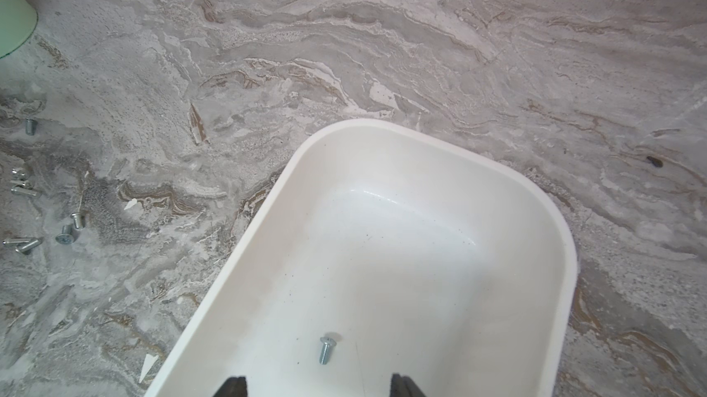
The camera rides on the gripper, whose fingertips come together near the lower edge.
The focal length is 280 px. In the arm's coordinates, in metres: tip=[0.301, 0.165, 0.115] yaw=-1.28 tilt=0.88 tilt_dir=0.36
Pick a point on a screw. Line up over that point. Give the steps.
Screw: at (329, 343)
Where the gripper would land: (335, 376)
Gap right in the image ≈ -0.003 m
Gap up in the image ≈ 0.020 m
Image right, in the arm's axes = (cos(yaw), sin(yaw)) = (cos(-1.28), sin(-1.28)) = (0.287, -0.958)
Image up, in the arm's axes = (-sin(yaw), cos(yaw)) = (0.958, 0.287)
Move = gap right × image right + gap up × image up = -0.003 × (0.287, -0.958) + 0.020 × (0.958, 0.287) = (0.018, 0.009) m
Target = tip + move = (0.301, 0.165) + (0.018, 0.009) = (0.319, 0.174) m
Length of the move = √(0.018² + 0.009²) = 0.02012 m
Already lined up (within 0.02 m)? 0.02012 ≥ 0.02, so no
